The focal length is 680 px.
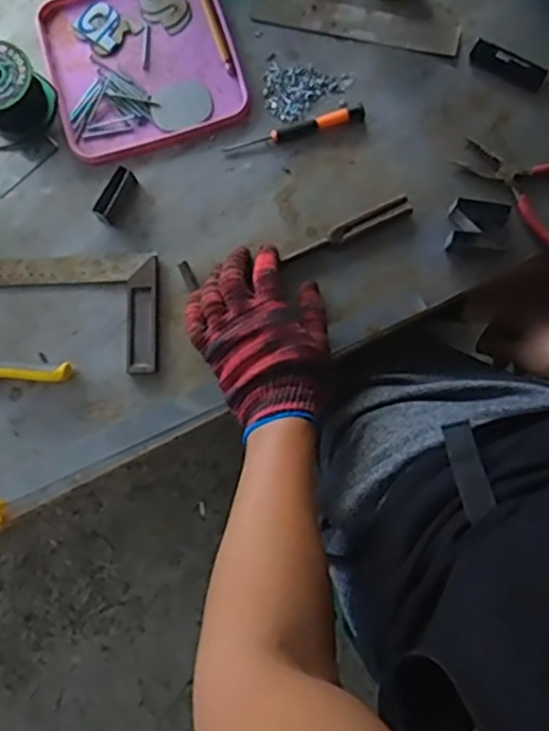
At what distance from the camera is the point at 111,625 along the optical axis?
138.1 cm

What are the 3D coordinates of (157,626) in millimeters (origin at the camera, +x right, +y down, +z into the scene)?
(-219, 480, 1375)

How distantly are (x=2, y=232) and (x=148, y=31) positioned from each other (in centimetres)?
25.3

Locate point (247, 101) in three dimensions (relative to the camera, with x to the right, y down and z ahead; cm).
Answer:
(-2.8, -27.0, 66.6)

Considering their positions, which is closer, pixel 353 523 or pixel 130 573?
pixel 353 523

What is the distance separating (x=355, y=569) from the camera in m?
0.590

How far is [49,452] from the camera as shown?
65.0 centimetres

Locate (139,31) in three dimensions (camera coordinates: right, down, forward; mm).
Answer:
(-140, -347, 673)

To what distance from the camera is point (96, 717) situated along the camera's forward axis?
137.3 cm

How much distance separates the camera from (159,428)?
64.5 cm

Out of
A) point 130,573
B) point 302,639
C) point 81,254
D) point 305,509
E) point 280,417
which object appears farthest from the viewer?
point 130,573

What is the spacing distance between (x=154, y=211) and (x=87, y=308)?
114 millimetres

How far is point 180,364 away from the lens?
0.646m

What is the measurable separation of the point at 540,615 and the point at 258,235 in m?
0.435

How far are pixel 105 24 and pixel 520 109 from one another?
43.6cm

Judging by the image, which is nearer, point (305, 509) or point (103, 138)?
point (305, 509)

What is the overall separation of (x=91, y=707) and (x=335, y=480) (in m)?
0.998

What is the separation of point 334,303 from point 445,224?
0.134 meters

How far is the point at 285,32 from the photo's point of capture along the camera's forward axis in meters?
0.672

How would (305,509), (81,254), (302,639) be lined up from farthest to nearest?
(81,254) > (305,509) > (302,639)

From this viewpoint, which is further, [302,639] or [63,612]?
[63,612]

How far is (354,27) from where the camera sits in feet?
2.169

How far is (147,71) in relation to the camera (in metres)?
0.671
